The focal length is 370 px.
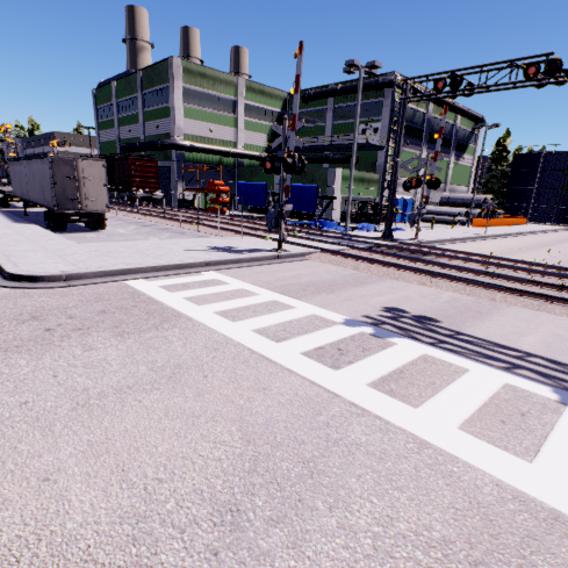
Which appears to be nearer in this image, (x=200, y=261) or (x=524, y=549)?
(x=524, y=549)

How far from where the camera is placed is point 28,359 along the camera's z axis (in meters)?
5.85

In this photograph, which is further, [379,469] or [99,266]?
[99,266]

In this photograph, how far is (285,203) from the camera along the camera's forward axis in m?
15.4

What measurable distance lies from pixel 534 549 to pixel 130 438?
3.97 metres

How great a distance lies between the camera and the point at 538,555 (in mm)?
2771

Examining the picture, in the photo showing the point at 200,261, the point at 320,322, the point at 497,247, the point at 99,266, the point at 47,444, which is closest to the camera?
the point at 47,444

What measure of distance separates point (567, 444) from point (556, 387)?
1678 millimetres

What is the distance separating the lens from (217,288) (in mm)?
10471

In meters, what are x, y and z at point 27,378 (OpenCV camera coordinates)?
(-3.54, 1.32, 5.30)

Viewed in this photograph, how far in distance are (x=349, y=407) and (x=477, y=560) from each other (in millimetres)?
2255

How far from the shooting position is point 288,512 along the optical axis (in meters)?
3.15

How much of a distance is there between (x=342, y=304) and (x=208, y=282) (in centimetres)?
407

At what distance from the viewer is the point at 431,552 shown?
2.79 meters

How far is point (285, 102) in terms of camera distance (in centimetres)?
5051

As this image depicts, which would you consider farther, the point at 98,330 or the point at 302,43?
the point at 302,43

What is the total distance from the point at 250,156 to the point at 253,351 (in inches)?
1727

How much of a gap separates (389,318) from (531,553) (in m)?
5.92

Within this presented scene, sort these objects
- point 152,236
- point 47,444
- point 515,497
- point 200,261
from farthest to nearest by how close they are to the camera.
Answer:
point 152,236 > point 200,261 > point 47,444 > point 515,497

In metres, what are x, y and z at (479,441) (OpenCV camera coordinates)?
(2.31, 1.87, 4.17)

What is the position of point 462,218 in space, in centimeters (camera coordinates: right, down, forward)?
(2127, -766, 4343)

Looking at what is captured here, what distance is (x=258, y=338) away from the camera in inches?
277

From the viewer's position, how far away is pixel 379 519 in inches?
122
